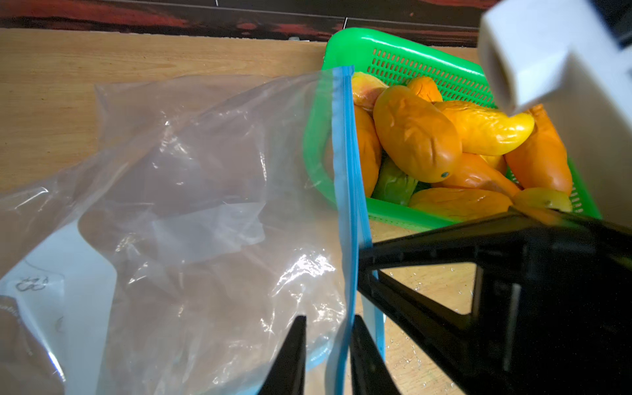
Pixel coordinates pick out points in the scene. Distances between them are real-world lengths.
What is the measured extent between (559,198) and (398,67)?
0.839 ft

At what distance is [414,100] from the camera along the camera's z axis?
25.0cm

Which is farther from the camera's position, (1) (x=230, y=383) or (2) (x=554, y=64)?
(1) (x=230, y=383)

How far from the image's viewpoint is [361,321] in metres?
0.09

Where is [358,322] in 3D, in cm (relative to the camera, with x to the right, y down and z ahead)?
(1.3, 4.5, 8.7)

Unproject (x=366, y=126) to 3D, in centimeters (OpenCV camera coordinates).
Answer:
(5.0, -8.1, 26.3)

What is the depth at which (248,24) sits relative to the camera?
38.3 cm

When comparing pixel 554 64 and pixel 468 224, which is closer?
pixel 554 64

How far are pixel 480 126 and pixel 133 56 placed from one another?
493mm

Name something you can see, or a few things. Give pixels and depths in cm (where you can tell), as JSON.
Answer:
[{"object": "zip-top bag", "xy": [205, 205]}, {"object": "mangoes", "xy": [415, 137], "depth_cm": 23.0}, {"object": "green basket", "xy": [393, 58], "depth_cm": 32.8}]

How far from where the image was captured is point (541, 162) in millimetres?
280

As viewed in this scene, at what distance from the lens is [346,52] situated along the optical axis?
0.32 metres

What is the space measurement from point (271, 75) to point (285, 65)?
36 millimetres

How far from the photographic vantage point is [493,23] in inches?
2.89

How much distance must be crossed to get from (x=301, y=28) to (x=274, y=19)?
5.1 cm

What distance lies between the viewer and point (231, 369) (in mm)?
213

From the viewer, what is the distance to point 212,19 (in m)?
0.36

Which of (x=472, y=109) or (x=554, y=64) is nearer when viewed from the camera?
(x=554, y=64)
